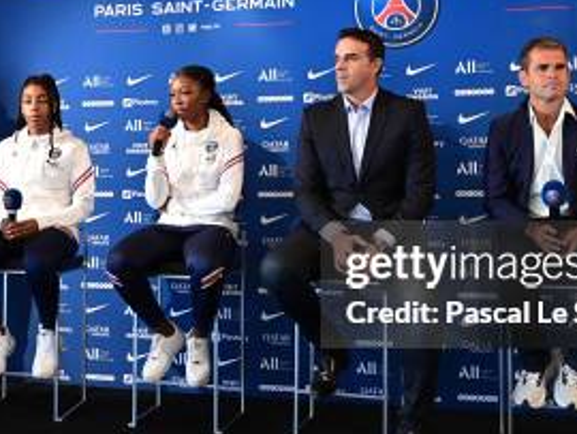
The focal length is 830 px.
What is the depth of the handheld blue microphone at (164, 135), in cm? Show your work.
Edge pixels: (173, 112), (151, 154)
True size across the view ≈ 22.0 cm
Size in pixels = √((173 - 151)² + (154 - 112)²) = 47 px
Depth = focal length · true size / size in pixels = 830 · 22.0 / 47 = 388.5 cm
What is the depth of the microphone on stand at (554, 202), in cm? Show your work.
Edge pixels: (554, 179), (554, 219)
True size across the view ≈ 15.0 cm
Size in pixels = 219 - 179 = 40 px
Depth = focal length · true size / size in pixels = 830 · 15.0 / 40 = 311.2 cm
